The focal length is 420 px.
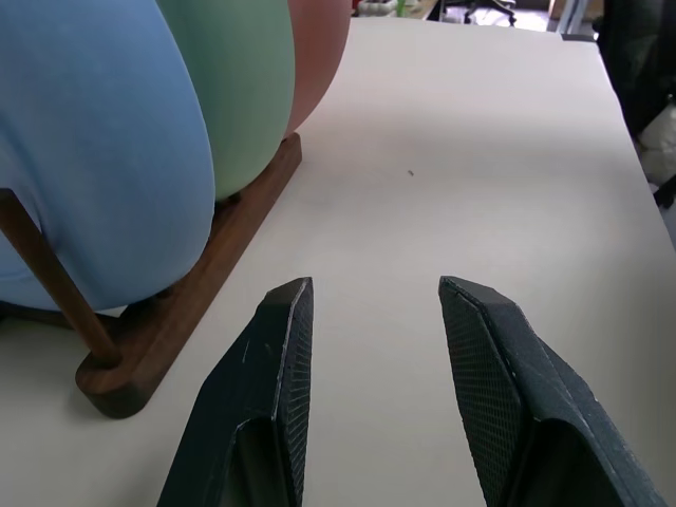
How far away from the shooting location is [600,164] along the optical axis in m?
0.324

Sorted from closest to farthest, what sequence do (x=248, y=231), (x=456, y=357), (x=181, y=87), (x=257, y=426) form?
(x=257, y=426), (x=456, y=357), (x=181, y=87), (x=248, y=231)

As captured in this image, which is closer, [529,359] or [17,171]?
[529,359]

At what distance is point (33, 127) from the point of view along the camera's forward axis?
100 millimetres

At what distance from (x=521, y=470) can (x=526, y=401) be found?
0.012 meters

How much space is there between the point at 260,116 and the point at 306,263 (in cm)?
8.9

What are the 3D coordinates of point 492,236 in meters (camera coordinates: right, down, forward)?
(0.094, -0.012, 0.258)

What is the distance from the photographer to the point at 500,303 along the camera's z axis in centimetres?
7.9

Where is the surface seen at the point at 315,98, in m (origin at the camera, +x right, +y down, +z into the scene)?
(-0.016, -0.102, 0.271)

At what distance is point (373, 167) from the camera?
31.8cm

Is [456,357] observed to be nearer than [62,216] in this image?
Yes

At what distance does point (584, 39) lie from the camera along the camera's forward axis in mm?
558

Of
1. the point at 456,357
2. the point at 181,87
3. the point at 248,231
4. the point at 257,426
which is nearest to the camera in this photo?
the point at 257,426

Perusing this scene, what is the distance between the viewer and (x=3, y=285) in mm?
163

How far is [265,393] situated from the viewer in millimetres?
63

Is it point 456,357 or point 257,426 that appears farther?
point 456,357

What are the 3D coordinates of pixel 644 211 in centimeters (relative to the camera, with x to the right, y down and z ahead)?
(20.4, -2.9, 27.8)

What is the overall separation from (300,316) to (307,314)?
11 mm

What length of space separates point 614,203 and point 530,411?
28.2 centimetres

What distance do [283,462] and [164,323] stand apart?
5.71 inches

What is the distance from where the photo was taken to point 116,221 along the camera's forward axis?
125 millimetres

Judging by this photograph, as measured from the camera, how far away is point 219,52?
15.9 cm

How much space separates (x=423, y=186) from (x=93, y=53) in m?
0.234
